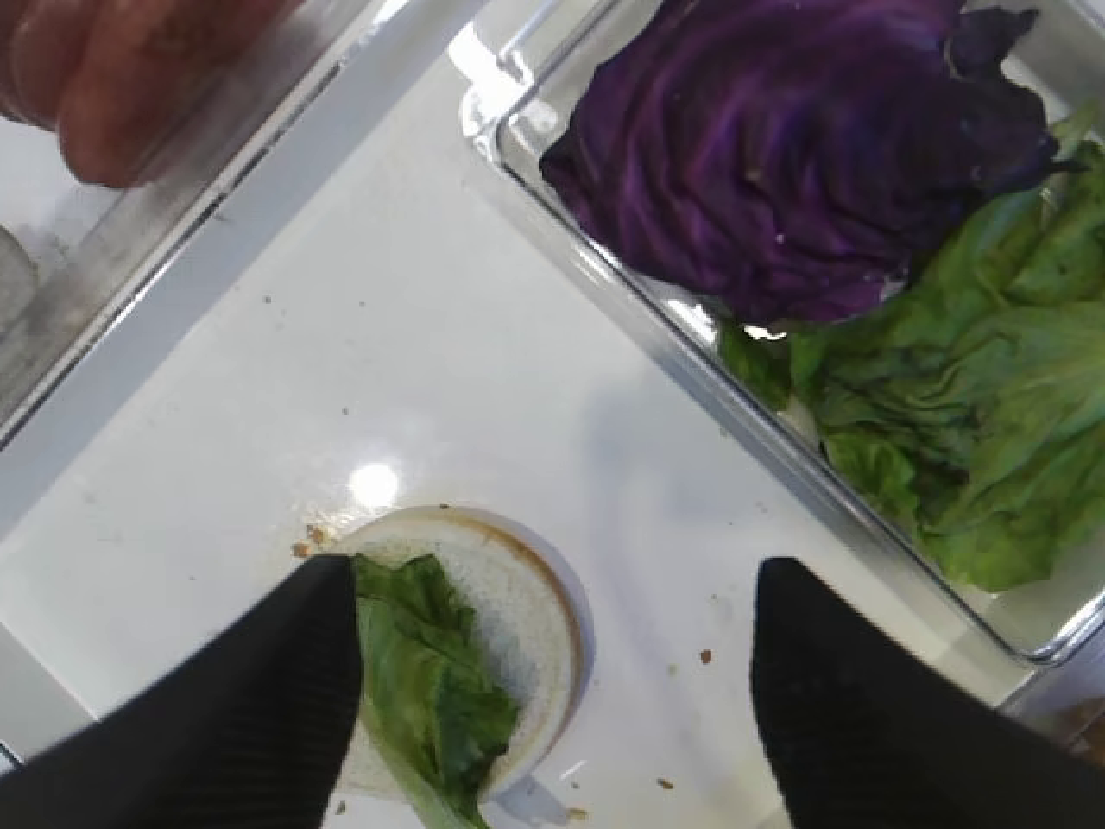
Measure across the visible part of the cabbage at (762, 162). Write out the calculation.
Physical size: about 13.5 cm
Opposite edges: (541, 162), (1055, 162)
Size in pixels = 1055 - 541 = 514 px
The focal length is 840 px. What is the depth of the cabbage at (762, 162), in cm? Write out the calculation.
Depth = focal length * physical size / size in pixels = 840 * 13.5 / 514 = 22.1 cm
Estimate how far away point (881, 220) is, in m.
0.204
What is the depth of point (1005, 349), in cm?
22.2
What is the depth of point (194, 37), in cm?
21.9
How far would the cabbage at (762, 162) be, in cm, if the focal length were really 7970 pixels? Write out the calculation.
Depth = focal length * physical size / size in pixels = 7970 * 13.5 / 514 = 209.3 cm
